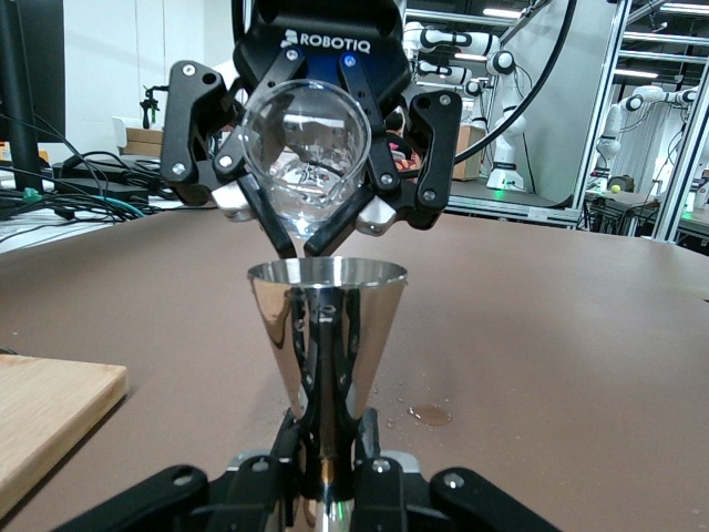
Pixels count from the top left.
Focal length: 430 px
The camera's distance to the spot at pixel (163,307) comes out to 411 millimeters.
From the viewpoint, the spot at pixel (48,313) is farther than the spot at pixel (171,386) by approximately 84 millimeters.
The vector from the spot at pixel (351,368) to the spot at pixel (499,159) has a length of 2539 millimeters.
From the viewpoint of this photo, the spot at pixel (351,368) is 116 millimeters away.
